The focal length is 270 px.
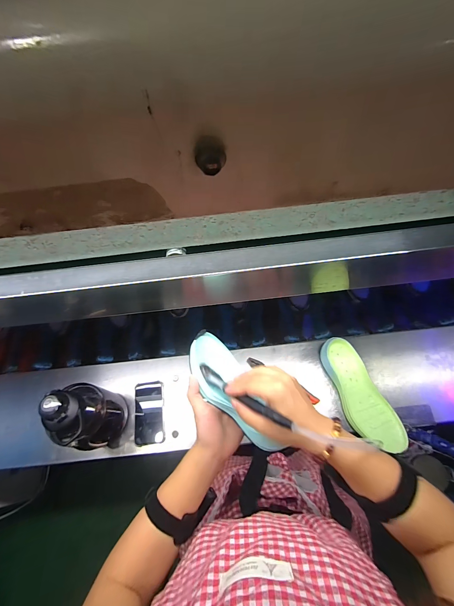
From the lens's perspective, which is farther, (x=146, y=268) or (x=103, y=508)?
(x=103, y=508)

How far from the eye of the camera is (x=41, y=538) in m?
1.462

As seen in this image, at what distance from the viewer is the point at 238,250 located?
0.396m

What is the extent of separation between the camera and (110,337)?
33.06 inches

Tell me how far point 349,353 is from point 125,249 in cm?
59.4

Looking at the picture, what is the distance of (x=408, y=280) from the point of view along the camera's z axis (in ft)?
2.686

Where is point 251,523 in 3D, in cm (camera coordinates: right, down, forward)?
(2.8, 25.1, 30.8)

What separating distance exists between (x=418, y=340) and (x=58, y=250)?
866 millimetres

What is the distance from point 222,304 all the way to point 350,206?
0.494 m

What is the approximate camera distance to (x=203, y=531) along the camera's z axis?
337mm

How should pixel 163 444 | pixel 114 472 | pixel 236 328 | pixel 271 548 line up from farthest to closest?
pixel 114 472 → pixel 236 328 → pixel 163 444 → pixel 271 548

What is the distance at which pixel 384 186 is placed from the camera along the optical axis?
0.459 ft

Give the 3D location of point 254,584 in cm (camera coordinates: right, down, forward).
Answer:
(2.2, 23.0, 22.1)

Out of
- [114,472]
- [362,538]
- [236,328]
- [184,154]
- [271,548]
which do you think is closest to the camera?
[184,154]

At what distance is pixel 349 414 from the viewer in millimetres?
663

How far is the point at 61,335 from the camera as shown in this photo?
2.847 ft

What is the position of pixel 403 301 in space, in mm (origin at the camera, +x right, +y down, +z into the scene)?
(538, -6, 823)

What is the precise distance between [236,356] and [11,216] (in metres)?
0.662

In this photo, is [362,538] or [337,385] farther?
[337,385]

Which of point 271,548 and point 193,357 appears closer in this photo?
point 271,548

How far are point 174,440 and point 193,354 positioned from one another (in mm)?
397

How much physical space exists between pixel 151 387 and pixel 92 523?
147.3cm

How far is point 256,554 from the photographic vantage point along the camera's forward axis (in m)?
0.254
